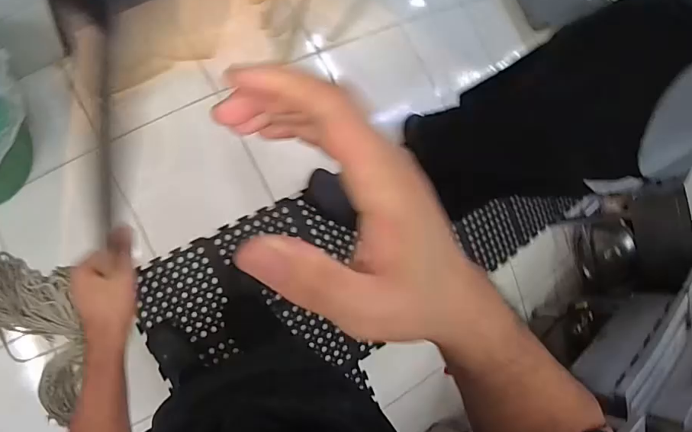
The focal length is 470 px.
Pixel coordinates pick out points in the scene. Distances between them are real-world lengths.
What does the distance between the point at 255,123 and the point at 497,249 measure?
174.0cm

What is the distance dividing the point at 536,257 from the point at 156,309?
153.5 centimetres

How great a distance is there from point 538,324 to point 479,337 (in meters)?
1.848

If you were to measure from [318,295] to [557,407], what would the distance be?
23.2cm

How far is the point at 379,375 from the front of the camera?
1.528 m

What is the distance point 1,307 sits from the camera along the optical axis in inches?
40.73

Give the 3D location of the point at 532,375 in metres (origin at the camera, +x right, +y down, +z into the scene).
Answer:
(0.128, 0.098, 0.278)

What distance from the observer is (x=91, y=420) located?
0.400 metres

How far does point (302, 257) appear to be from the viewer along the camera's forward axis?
0.176 m

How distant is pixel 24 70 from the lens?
1.063 m

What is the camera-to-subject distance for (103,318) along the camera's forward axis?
1.495 feet

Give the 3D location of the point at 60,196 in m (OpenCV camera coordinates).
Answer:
(-0.835, -0.067, 1.205)

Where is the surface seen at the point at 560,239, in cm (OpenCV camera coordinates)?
(98.8, 8.7, 196.5)

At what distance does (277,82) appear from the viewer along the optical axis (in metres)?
0.188

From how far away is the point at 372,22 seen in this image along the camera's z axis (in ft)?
5.368

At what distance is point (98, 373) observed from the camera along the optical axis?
0.435m
